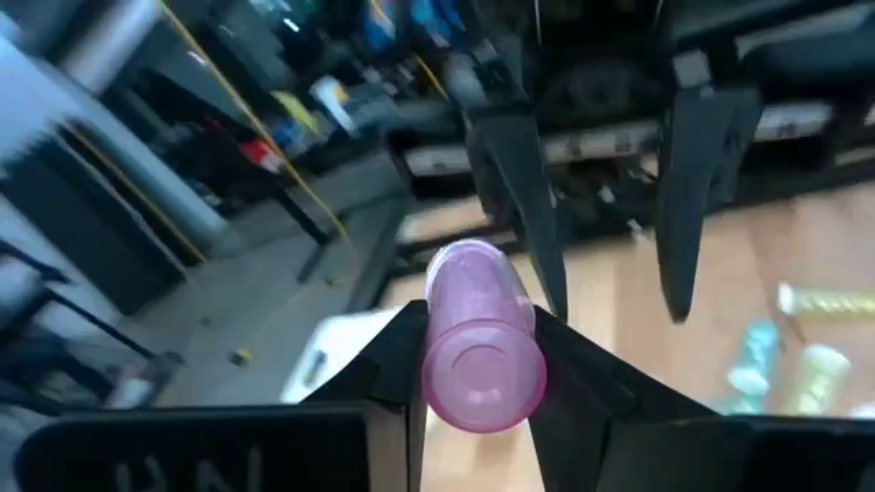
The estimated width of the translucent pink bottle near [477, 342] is 0.020 m.
